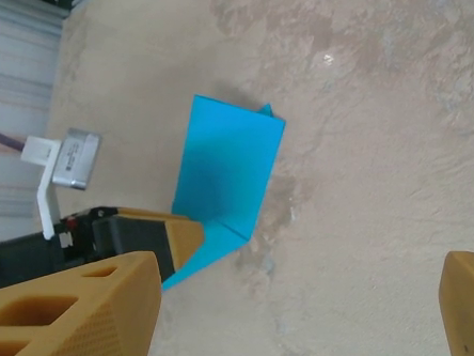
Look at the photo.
[INFO] sideways alignment to the sheet at (225, 170) (centimetres; positive means right): -6.5
[INFO] the sheet at (225, 170) ahead of fingertips along the tool axis (centimetres): 23.1
